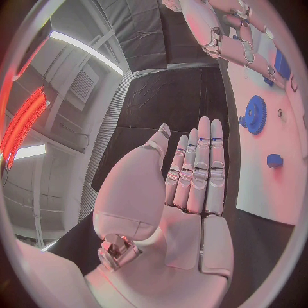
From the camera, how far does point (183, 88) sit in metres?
0.82

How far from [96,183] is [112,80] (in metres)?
1.89

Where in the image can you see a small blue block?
[274,160]

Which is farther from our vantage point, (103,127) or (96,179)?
(103,127)

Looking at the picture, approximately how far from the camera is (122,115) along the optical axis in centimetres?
114.5

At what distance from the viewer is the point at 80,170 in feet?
4.40

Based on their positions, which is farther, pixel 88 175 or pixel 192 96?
pixel 88 175

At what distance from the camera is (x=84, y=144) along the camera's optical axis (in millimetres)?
1435

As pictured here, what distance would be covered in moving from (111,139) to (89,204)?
913mm

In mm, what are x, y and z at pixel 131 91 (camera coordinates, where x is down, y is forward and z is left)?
(-794, 1193, 378)

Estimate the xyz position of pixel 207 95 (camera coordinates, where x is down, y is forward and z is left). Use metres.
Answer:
(-0.472, 0.697, -0.509)

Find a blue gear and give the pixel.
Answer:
(256, 115)

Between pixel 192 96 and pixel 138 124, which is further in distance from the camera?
pixel 138 124

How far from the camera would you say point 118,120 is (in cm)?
117.1

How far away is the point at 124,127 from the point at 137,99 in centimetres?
34.9

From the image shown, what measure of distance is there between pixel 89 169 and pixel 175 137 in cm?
144.6

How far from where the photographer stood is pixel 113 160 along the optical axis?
0.97 m

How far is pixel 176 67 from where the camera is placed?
0.94 m

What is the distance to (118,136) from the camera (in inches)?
42.21
